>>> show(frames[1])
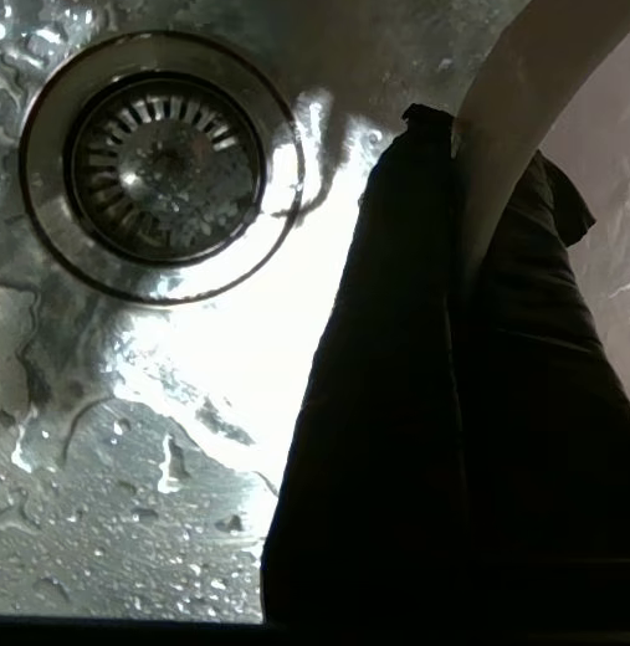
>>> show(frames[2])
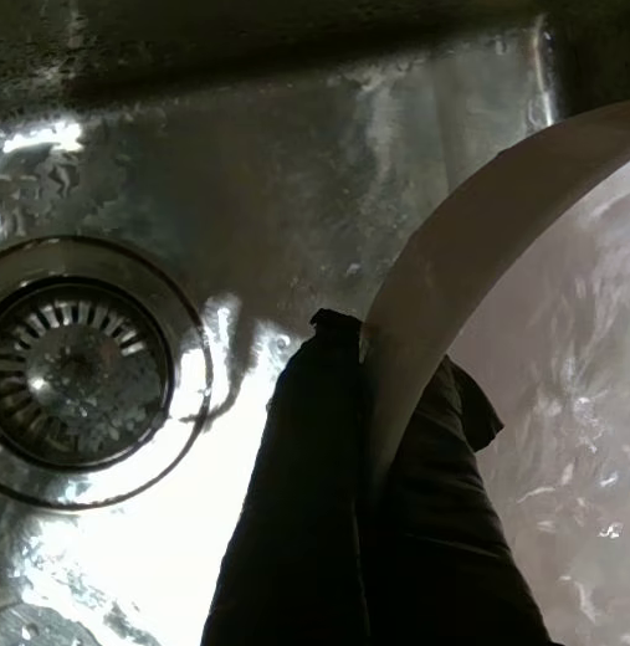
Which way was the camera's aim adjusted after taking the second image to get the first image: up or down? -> down
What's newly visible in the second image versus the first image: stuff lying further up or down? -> up
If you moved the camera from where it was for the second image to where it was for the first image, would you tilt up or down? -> down
